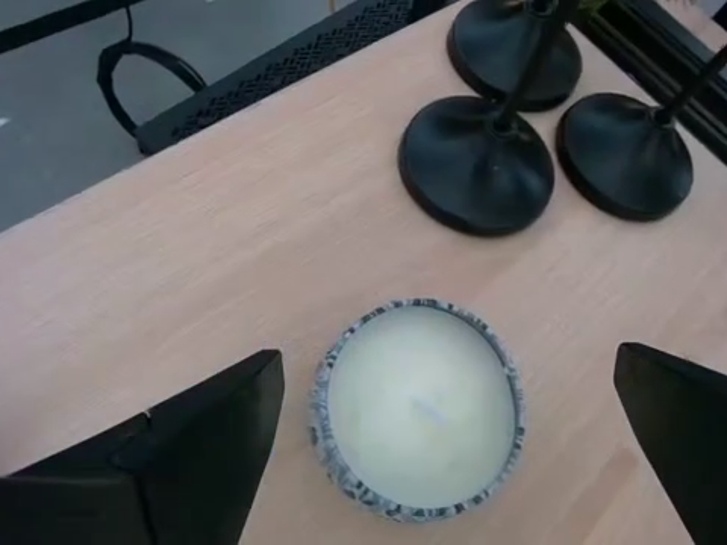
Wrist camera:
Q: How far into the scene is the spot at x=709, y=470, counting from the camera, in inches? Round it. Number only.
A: 3
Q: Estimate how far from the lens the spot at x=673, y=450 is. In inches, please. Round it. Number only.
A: 3
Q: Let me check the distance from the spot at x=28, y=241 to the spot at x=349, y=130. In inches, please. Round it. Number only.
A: 5
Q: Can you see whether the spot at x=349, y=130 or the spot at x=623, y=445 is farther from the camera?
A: spot at x=349, y=130
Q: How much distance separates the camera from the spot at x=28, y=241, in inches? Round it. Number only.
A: 7
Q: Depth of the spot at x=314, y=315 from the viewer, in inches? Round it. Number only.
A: 7
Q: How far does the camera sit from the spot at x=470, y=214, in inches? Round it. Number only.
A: 7
